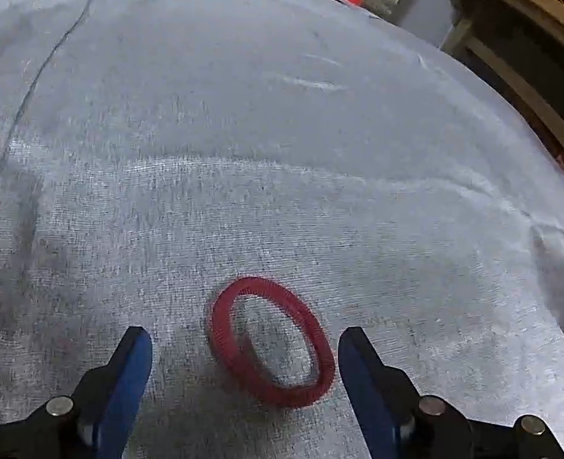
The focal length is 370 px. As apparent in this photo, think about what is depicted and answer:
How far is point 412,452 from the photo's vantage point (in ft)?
0.221

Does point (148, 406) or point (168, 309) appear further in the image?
point (168, 309)

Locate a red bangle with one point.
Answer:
(271,348)

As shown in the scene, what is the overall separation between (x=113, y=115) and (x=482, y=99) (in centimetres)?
51.3

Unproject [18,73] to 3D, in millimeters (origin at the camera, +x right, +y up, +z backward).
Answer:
(-186, 116, -200)

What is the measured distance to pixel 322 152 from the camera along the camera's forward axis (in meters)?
0.237

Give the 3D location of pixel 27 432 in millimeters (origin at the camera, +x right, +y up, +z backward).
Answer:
(-53, -44, -56)

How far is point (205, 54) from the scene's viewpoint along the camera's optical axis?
0.283 meters

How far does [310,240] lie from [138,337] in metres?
0.107

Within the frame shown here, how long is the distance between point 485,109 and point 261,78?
0.314 metres

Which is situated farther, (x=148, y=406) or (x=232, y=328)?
(x=232, y=328)

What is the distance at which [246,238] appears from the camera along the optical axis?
0.580 ft

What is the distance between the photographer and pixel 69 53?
0.767ft

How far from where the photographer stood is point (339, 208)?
0.210 meters

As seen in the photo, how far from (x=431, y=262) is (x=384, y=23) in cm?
55.4

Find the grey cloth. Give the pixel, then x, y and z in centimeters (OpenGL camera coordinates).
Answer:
(243, 115), at (-2.5, 7.6, -23.9)

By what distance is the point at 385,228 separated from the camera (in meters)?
0.211

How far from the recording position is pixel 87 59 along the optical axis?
0.770ft

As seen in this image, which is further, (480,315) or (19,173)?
(480,315)
